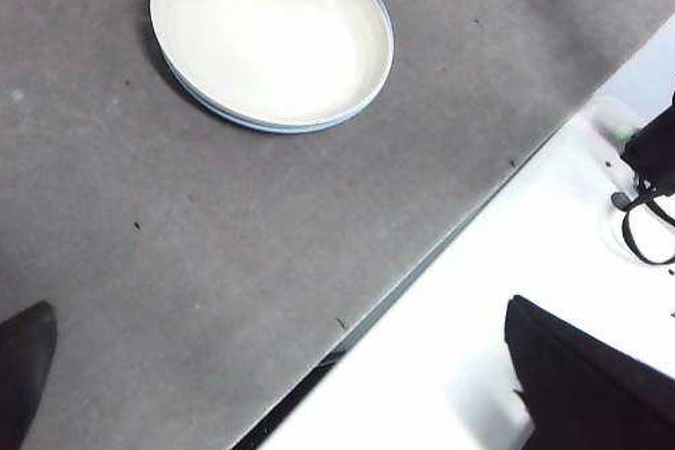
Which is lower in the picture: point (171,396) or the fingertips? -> point (171,396)
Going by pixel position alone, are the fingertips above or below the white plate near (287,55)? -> below
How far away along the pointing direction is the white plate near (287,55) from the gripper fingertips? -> roughly 417 mm
